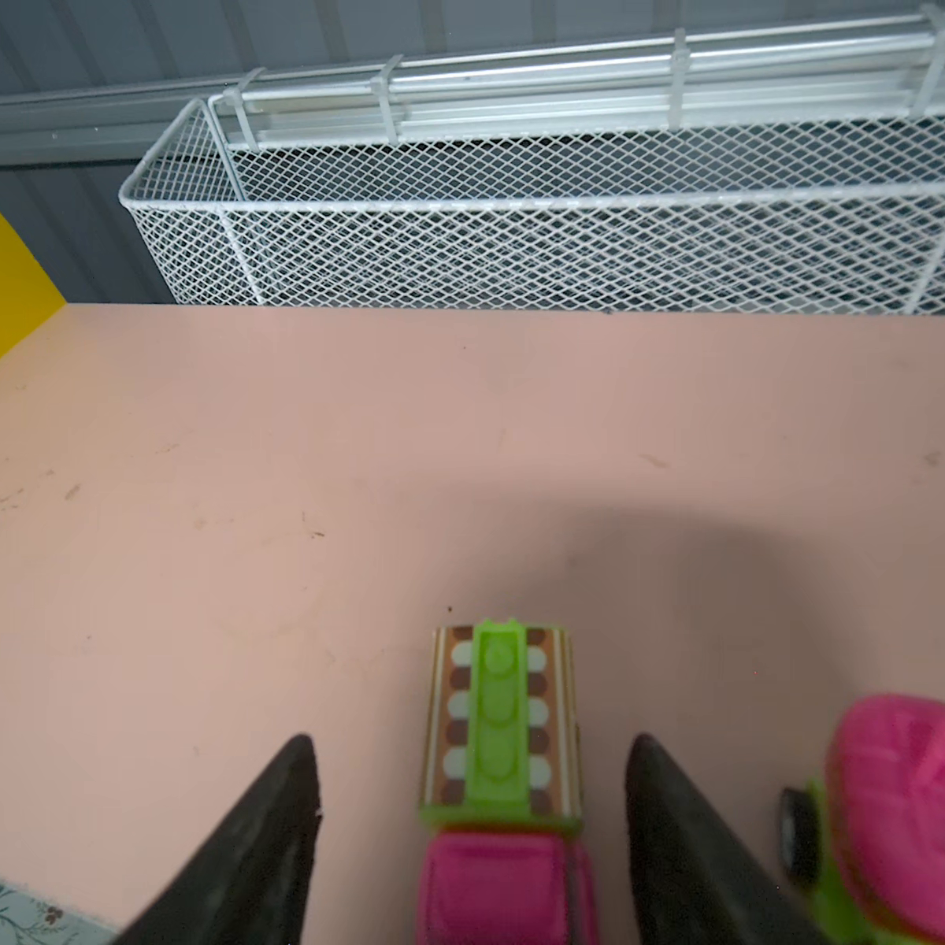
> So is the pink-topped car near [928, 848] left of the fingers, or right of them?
Right.
